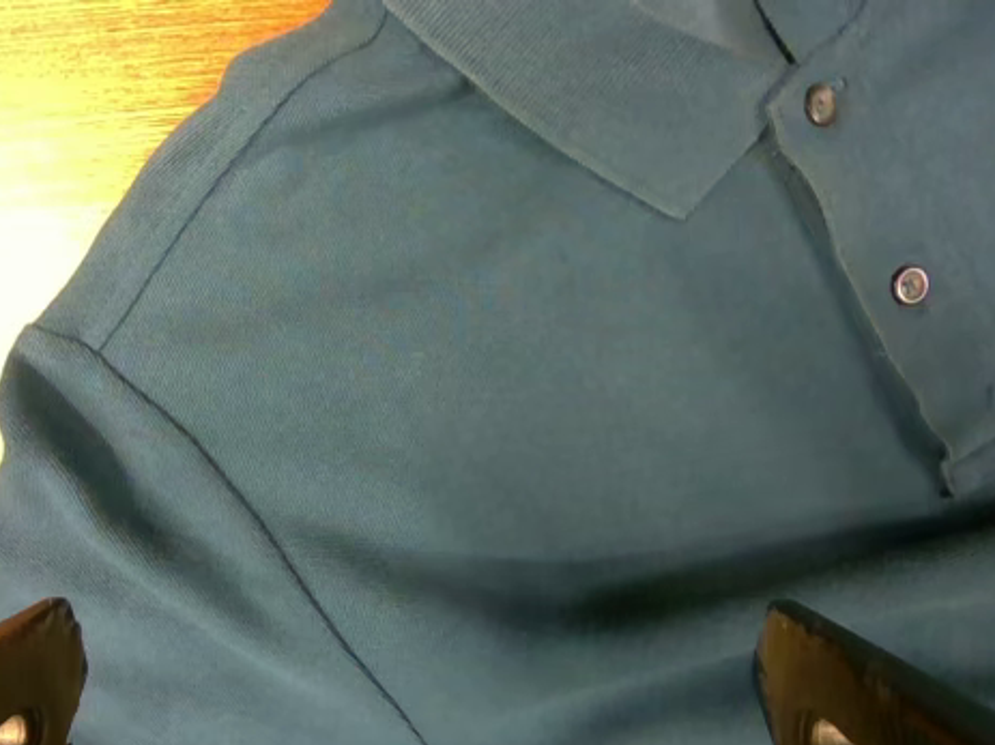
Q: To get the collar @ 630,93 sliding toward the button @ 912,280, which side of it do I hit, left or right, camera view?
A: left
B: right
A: A
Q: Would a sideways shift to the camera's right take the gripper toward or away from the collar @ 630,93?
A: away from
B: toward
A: B
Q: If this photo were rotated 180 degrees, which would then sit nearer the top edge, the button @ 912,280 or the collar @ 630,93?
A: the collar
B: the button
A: B
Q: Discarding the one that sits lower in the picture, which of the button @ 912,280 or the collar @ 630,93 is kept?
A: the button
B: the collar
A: B
